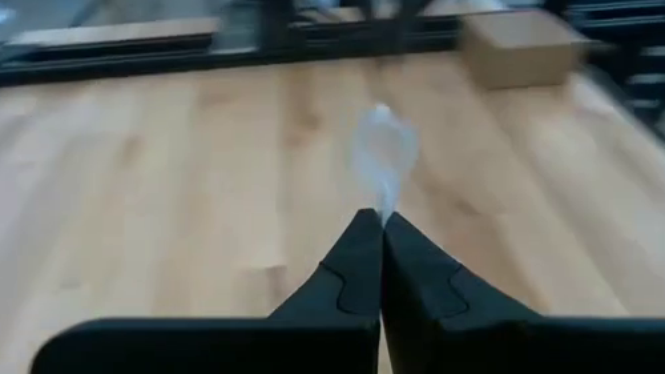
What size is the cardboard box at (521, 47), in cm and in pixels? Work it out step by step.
Physical size ≈ 13.6 cm
Edge pixels: (462, 52), (586, 43)
Size in pixels = √((586 - 462)² + (52 - 43)²) = 124 px
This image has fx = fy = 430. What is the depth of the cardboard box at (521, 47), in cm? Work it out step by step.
Depth = focal length · physical size / size in pixels = 430 · 13.6 / 124 = 47.2 cm
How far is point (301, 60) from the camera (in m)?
0.555
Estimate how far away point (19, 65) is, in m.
0.535
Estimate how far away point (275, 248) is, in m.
0.326
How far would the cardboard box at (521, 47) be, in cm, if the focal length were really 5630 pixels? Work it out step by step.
Depth = focal length · physical size / size in pixels = 5630 · 13.6 / 124 = 617.5 cm
